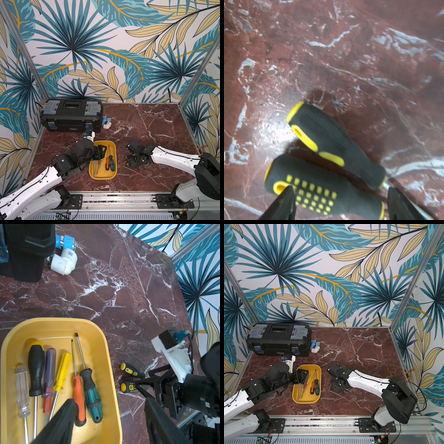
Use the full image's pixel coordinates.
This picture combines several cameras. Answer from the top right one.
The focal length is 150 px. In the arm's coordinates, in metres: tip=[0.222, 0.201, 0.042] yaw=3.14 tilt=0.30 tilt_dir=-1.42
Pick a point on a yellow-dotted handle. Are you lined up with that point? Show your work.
Yellow-dotted handle: pixel (323, 196)
Spot straight below the gripper: (342, 174)
Offset right in the picture ≈ -0.014 m
Offset up in the picture ≈ -0.010 m
Picture right, in the arm's axes = (cos(yaw), sin(yaw)) = (cos(3.14), sin(3.14)) = (-1.000, 0.002)
Picture up, in the arm's axes = (-sin(yaw), cos(yaw)) = (-0.002, -1.000)
Move = offset right × picture right + offset up × picture up = -0.014 × (-1.000, 0.002) + (-0.010) × (-0.002, -1.000) = (0.014, 0.010) m
Goal = tip + move = (0.222, 0.201) + (0.014, 0.010) = (0.236, 0.211) m
Length of the move = √(0.014² + 0.010²) = 0.017 m
Lined up (within 0.02 m)? 0.017 < 0.02, so yes
